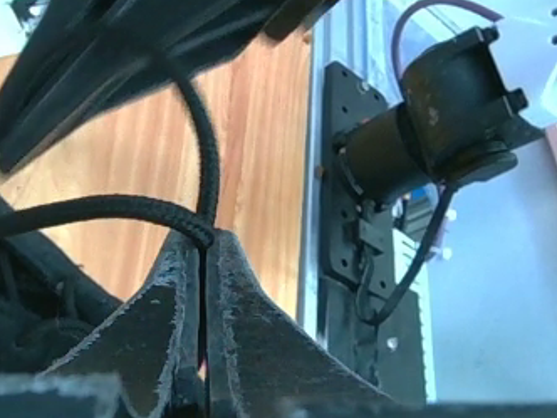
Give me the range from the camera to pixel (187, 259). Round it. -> 5 inches
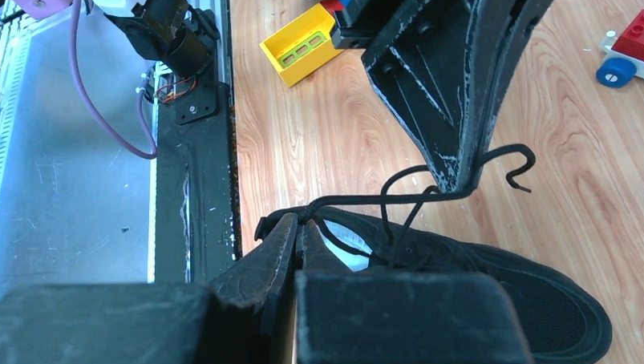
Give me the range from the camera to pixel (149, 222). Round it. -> 18 inches
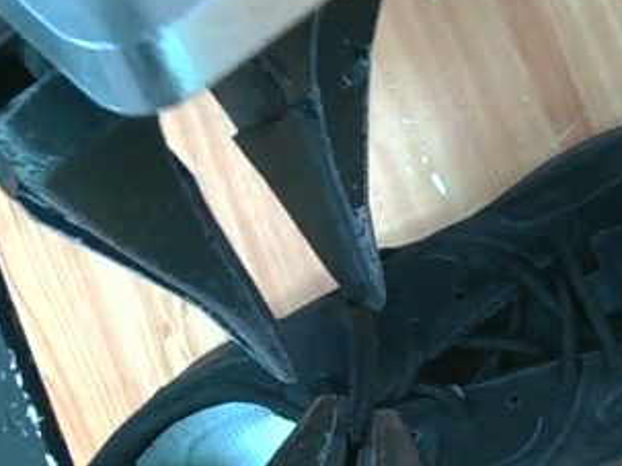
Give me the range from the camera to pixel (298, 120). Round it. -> 7 inches
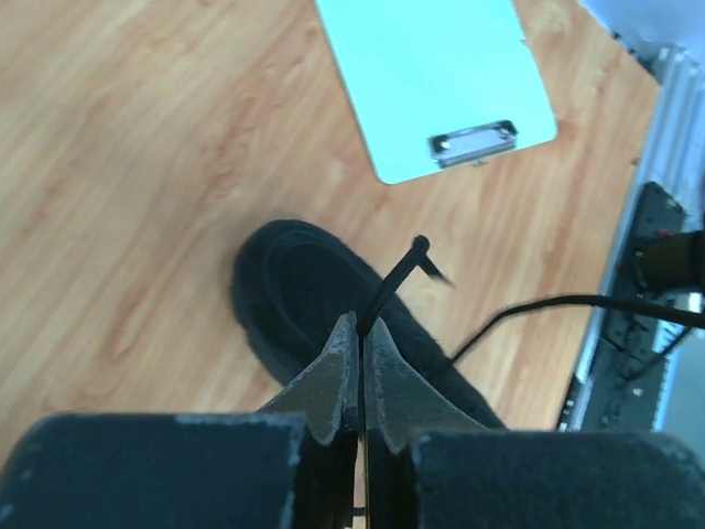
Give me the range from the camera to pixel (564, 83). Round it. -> 20 inches
